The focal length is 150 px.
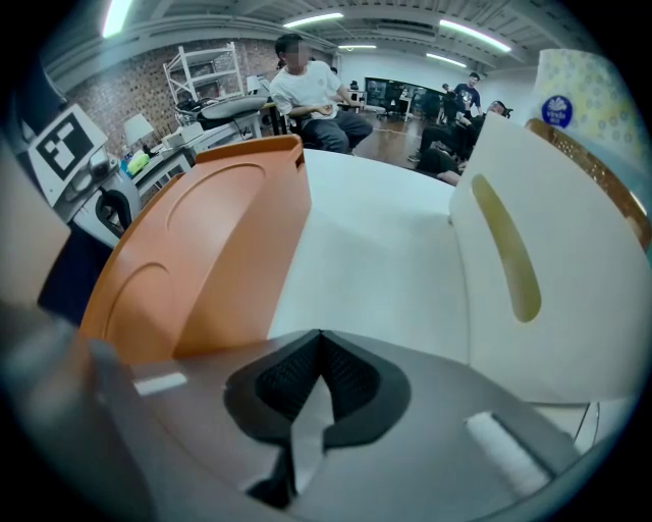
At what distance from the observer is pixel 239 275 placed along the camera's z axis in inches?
3.85

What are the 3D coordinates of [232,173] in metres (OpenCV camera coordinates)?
(-0.085, -0.078, 0.121)

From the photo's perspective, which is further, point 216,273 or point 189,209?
point 189,209

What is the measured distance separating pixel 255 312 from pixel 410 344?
0.119 m

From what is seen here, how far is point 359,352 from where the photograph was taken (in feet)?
0.245

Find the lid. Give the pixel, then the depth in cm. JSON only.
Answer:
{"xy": [214, 245], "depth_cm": 8.9}

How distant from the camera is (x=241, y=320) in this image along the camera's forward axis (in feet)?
0.325

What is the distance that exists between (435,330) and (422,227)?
10.9cm

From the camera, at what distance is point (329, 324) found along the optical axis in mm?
110

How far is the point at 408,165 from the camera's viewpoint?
1741 mm

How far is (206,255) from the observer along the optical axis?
3.35 inches

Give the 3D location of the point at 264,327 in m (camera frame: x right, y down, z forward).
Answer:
(-0.050, 0.059, 0.117)

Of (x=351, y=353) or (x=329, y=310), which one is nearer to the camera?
(x=351, y=353)

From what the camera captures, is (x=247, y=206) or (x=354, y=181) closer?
(x=247, y=206)

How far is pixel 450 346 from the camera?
90 millimetres

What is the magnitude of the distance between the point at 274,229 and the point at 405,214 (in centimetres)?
14.7

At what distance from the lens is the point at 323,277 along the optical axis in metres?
0.132

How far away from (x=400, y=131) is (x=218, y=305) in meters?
4.041
